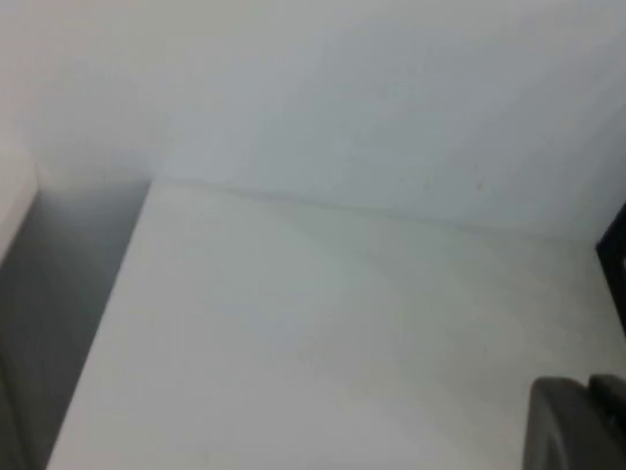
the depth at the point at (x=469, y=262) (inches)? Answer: roughly 23.9 in
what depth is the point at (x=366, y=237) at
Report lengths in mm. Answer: roughly 609 mm
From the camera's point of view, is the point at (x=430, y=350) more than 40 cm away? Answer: yes
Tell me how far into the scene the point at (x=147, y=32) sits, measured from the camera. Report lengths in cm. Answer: roughly 50.7 cm
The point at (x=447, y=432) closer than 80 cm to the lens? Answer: yes
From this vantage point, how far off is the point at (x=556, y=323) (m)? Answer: roughly 0.569 m
